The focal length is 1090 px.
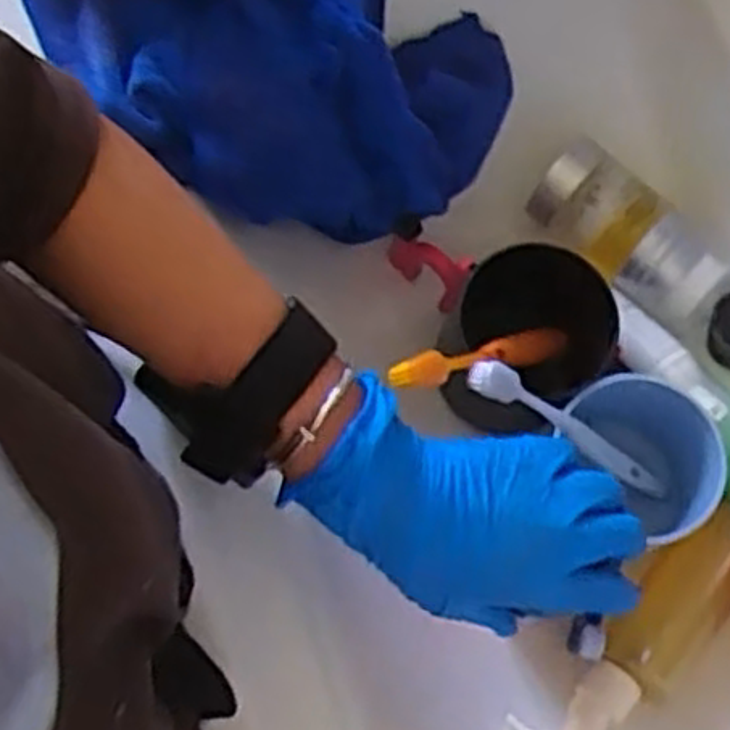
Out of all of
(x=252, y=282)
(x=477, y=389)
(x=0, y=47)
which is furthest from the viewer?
(x=477, y=389)

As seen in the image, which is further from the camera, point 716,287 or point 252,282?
point 716,287

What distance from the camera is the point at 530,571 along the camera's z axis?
0.461 metres

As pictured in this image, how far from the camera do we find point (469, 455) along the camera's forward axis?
455 mm

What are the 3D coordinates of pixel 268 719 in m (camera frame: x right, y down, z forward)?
(-0.041, 0.151, 0.487)

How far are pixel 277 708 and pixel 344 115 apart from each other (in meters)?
0.277

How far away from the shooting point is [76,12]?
54.1 cm

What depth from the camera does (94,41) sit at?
541 mm

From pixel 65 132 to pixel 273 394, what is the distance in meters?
0.123

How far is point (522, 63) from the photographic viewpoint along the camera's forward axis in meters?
0.608

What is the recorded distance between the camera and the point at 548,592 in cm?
46.6

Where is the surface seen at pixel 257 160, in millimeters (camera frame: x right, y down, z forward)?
(-53, -101, 536)

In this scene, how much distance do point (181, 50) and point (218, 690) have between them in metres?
0.292

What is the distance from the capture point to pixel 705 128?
589mm

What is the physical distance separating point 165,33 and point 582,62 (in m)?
0.231

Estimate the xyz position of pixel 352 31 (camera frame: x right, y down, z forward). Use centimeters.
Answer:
(-0.7, -16.6, 53.3)

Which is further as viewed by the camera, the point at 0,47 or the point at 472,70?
the point at 472,70

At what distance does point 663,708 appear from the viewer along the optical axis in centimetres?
57.8

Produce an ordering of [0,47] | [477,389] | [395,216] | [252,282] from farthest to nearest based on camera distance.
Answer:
[395,216] > [477,389] > [252,282] > [0,47]

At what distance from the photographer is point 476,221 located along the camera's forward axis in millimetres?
630

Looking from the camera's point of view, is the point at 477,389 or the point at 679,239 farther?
the point at 679,239

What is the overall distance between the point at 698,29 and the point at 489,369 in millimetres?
235

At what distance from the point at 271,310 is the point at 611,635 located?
25.3 cm
